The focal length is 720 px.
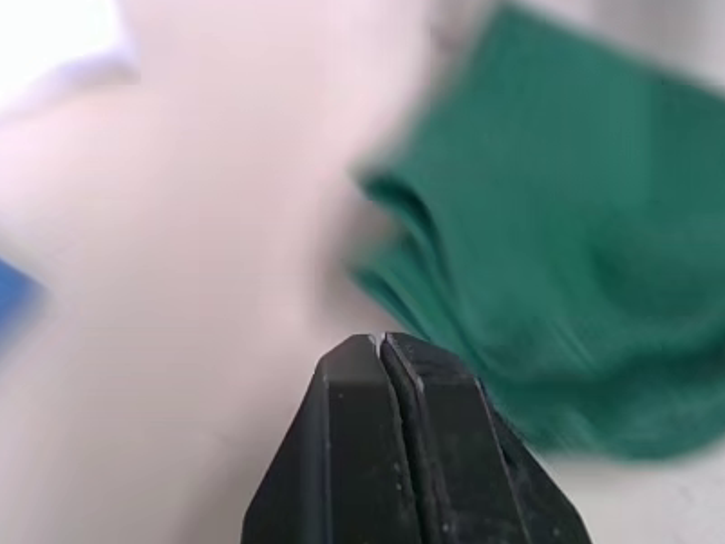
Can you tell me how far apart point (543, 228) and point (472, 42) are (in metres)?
0.070

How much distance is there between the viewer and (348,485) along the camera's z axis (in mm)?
62

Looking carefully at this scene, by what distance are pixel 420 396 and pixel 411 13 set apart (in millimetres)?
154

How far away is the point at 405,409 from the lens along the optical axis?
0.237 feet

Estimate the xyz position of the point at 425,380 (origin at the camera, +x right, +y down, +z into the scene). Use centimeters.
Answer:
(0.6, 1.1, 7.5)

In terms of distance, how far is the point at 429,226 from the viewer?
151 millimetres

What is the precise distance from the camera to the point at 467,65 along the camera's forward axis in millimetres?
198

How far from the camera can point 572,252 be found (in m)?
0.158

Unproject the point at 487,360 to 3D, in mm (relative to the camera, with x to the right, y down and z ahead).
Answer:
(23, 17, 136)

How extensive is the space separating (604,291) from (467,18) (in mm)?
95

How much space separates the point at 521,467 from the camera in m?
0.068

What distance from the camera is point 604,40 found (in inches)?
8.46

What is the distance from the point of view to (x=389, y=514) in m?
0.061

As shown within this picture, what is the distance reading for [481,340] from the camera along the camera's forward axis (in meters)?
0.136

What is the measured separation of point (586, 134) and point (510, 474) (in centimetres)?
13.0

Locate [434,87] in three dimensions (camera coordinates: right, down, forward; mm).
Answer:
(19, -48, 191)
